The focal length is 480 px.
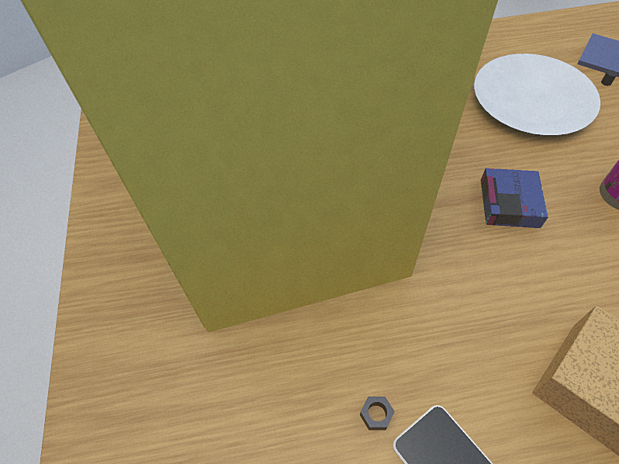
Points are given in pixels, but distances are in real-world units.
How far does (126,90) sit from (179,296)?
37.8 centimetres

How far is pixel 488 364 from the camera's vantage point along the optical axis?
0.560m

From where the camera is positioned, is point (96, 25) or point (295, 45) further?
point (295, 45)

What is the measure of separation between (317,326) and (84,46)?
41.9 cm

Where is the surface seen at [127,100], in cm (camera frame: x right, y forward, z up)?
(-11.2, 29.3, 8.1)

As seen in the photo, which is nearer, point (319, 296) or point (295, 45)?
point (295, 45)

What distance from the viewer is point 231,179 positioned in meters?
0.378

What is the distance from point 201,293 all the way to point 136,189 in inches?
7.13

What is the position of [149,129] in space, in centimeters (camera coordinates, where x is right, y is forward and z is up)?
(-10.6, 31.6, 6.7)

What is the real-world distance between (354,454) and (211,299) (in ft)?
0.742

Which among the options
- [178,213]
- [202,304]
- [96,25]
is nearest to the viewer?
[96,25]

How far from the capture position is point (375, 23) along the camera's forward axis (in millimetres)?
298

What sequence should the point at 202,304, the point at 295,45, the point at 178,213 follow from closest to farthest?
the point at 295,45, the point at 178,213, the point at 202,304

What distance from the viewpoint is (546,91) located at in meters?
0.806

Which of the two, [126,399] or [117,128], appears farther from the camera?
[126,399]

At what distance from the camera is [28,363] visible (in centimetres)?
144.3

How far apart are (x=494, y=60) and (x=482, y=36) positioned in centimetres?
56.3

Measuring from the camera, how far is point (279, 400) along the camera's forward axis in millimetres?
544

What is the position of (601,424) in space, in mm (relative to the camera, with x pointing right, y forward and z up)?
(296, 484, -195)

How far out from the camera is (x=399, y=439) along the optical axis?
0.510 meters

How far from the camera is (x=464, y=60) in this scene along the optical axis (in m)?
0.344

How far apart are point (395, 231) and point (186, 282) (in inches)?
8.89

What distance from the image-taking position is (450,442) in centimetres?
50.7
